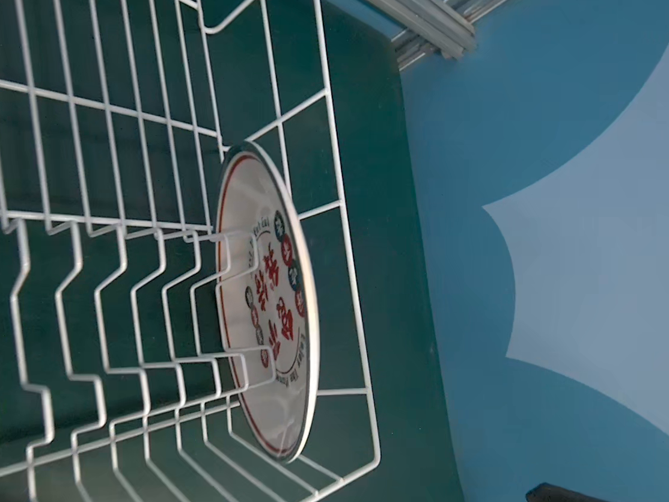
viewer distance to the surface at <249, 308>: 30.6cm
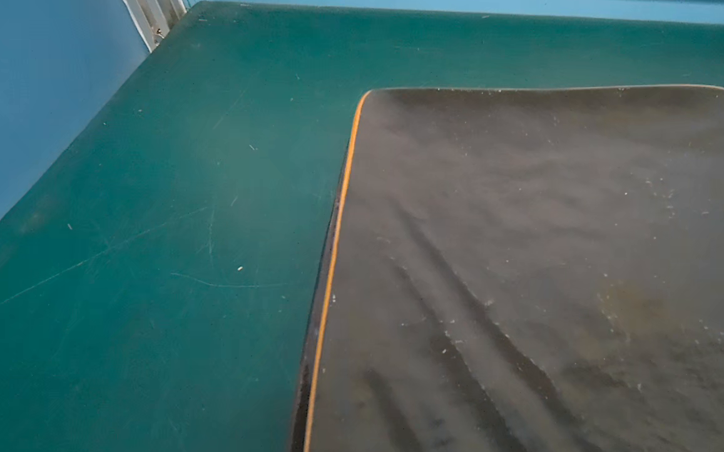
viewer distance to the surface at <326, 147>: 26.6cm
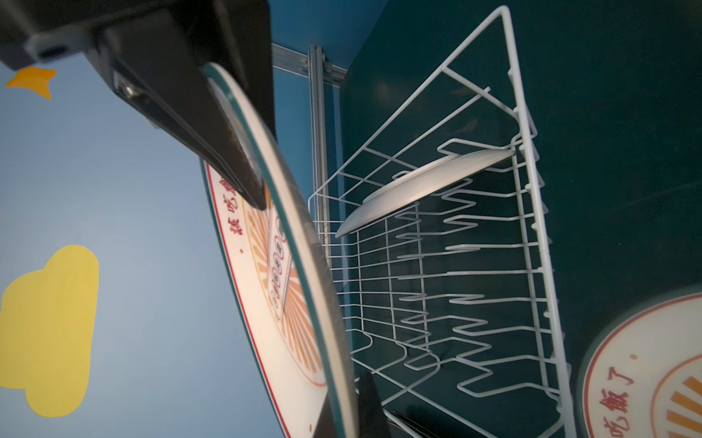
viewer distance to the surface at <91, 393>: 37.9cm
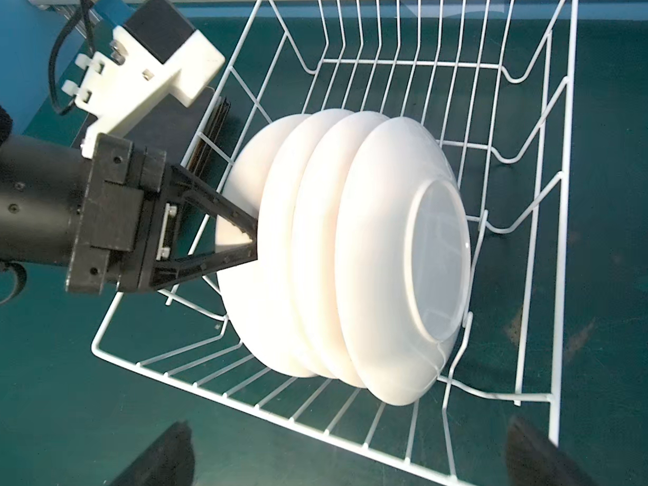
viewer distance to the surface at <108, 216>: 17.2cm
